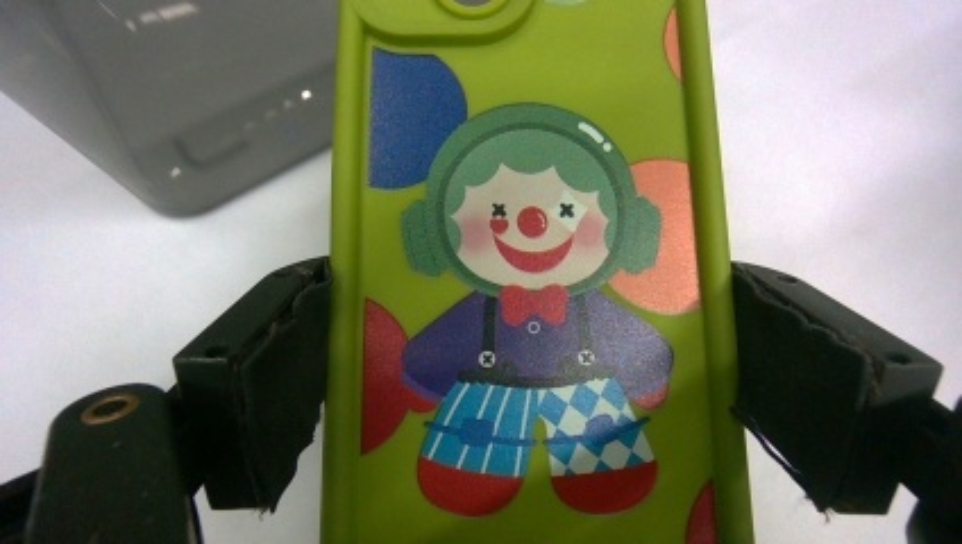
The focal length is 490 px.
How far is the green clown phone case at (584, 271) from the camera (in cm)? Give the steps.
True size ≈ 6.8 cm
Edges: (334, 271), (727, 271)
Size in the image = 727 - 334 = 393 px
Depth = focal length × true size / size in the image = 490 × 6.8 / 393 = 8.5 cm
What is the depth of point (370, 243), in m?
0.09
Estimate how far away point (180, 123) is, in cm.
16.3
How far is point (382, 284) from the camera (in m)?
0.09
